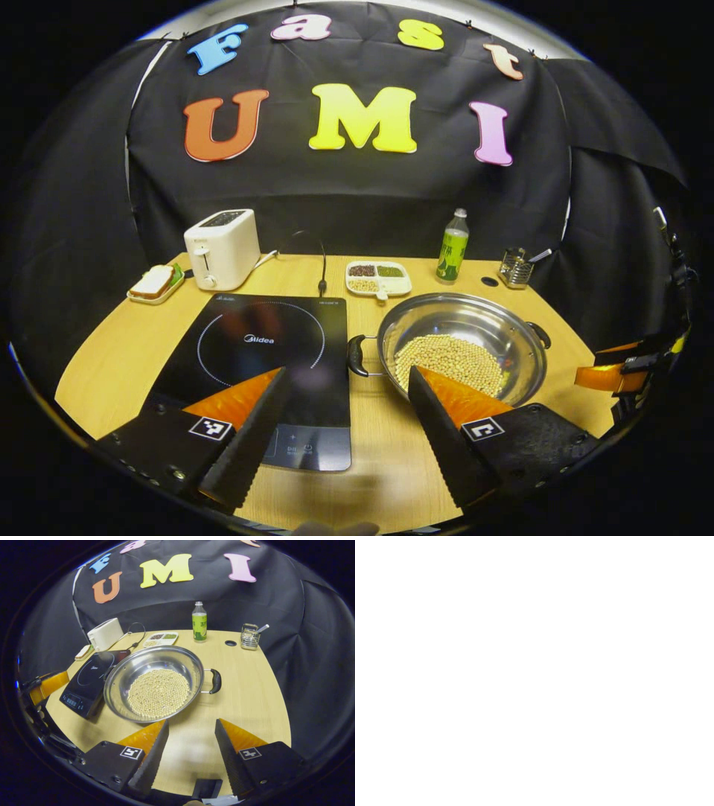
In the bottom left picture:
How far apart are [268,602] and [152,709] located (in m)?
0.89

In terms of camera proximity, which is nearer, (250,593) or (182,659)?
(182,659)

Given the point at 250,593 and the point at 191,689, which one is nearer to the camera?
the point at 191,689

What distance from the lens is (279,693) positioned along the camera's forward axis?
26.2cm

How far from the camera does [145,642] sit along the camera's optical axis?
0.58m

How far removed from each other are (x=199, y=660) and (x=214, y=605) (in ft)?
1.82

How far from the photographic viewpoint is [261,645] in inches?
26.68

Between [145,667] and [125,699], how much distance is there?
0.14m

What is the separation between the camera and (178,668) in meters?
0.38

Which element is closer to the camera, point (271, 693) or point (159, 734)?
point (159, 734)

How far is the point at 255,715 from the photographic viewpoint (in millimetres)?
234

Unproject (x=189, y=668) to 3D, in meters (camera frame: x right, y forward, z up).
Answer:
(0.034, 0.348, 0.017)

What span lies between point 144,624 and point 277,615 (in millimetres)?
946

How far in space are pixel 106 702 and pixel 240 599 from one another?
85.4 centimetres

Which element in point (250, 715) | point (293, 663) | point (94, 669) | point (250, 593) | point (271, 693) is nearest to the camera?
point (250, 715)

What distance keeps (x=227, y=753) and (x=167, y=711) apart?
21.9cm

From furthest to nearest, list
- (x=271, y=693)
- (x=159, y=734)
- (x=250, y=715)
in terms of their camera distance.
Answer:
(x=271, y=693), (x=250, y=715), (x=159, y=734)

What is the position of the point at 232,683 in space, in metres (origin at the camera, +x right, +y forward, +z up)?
(0.164, 0.328, -0.036)

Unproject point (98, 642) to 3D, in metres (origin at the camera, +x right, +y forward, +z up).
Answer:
(-0.469, 0.561, 0.204)

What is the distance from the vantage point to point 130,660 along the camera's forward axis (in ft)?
1.24

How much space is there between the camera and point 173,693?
32.3cm

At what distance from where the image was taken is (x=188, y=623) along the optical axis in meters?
0.74

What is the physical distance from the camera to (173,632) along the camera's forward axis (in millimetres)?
630
